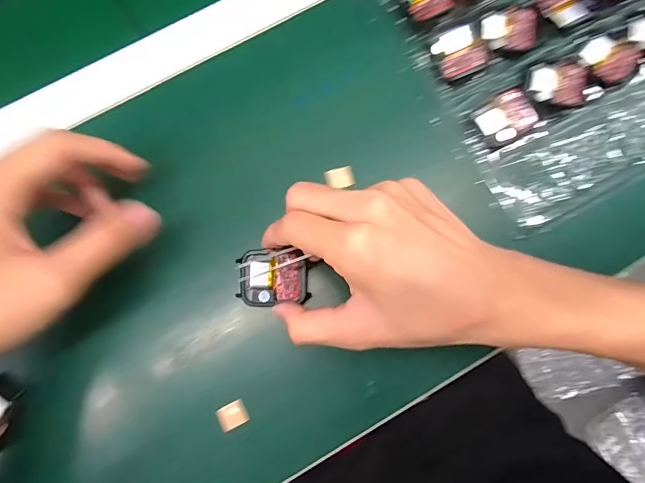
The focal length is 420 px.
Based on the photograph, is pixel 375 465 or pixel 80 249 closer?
pixel 80 249

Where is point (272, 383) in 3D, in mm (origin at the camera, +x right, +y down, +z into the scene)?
(-38, 106, 313)

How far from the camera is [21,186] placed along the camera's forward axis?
0.216 metres

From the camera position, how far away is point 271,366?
0.319 meters

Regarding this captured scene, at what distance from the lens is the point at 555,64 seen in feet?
1.042

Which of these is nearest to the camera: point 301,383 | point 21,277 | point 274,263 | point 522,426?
point 21,277

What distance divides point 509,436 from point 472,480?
6.3cm

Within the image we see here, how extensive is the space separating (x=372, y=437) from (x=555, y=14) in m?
0.440

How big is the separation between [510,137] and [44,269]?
0.308 m

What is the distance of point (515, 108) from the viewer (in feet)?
1.003

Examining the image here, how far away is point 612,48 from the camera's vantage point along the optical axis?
318 millimetres

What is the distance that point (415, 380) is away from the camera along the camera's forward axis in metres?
0.297

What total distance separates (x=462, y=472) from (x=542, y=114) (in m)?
0.375

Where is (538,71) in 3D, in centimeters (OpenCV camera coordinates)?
(16.4, -12.9, 31.8)

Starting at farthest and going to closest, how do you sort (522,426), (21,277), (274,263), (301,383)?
(522,426) > (301,383) > (274,263) > (21,277)

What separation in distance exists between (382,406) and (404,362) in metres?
0.034

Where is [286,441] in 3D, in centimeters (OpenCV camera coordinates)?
(-2.5, 14.1, 29.5)

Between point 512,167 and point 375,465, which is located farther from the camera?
point 375,465

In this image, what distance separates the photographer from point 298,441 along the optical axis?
0.296 metres

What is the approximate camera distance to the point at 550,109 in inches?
12.34

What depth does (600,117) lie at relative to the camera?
31.6 centimetres

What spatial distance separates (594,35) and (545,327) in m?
0.246

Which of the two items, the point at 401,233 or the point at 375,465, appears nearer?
the point at 401,233
